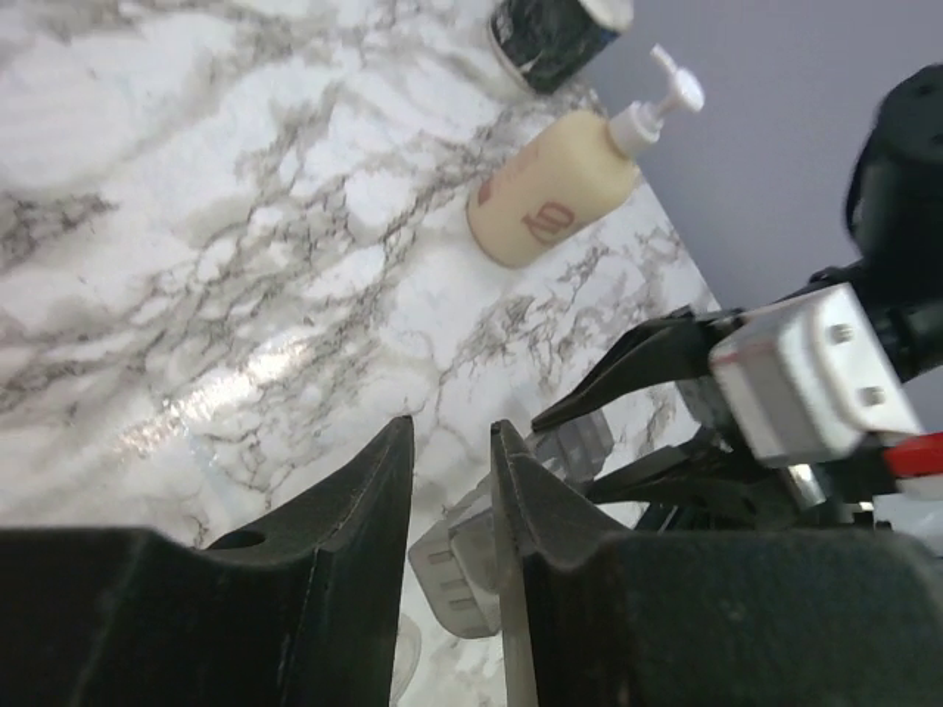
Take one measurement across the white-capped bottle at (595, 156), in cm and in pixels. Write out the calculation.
Actual size ≈ 19.2 cm
Edge pixels: (479, 244), (697, 81)
Size in pixels = √((697 - 479)² + (244 - 81)²) = 272 px
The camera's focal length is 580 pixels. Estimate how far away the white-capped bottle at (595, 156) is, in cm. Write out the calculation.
Depth = focal length · actual size / size in pixels = 580 · 19.2 / 272 = 40.9 cm
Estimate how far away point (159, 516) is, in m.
0.28
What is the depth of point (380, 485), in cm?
10.2
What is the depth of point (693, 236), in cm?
72.9
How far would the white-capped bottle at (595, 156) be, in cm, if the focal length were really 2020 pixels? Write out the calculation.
Depth = focal length · actual size / size in pixels = 2020 · 19.2 / 272 = 142.6 cm
